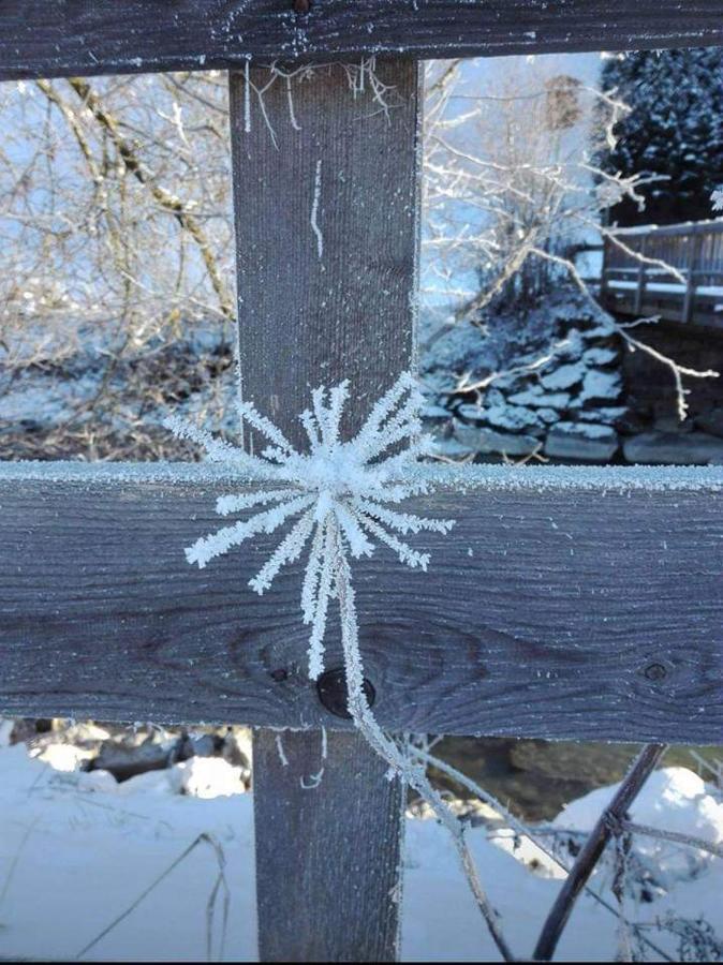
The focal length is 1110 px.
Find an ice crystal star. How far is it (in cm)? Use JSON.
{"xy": [325, 493], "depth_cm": 50.1}
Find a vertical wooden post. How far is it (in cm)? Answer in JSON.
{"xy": [289, 350], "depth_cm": 58.6}
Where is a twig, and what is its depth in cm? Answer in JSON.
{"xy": [524, 829], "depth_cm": 67.3}
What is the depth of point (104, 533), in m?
0.59
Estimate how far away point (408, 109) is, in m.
0.57
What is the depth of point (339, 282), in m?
0.58
